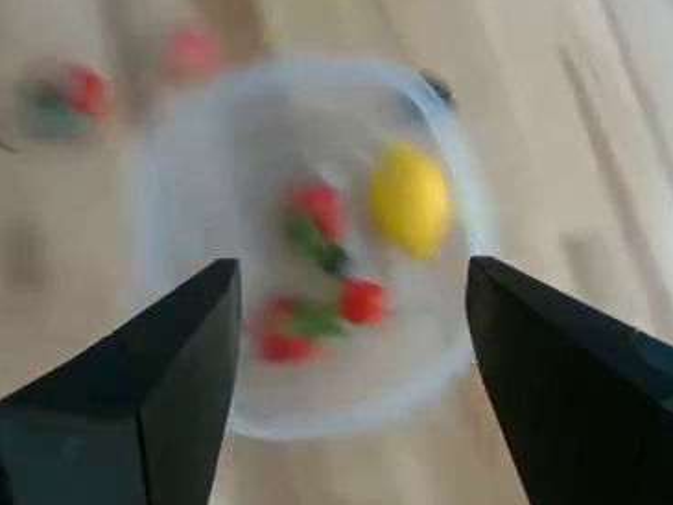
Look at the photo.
1. After a 28 centimeters push forward along its pointing axis, is the end effector still shy of the tupperware?
no
2. After a 30 centimeters push forward along its pointing axis, is the end effector still shy of the lemon?
no
3. Would lining up on the lemon mean heading right?
yes
4. Align with the tupperware: left or right?
left
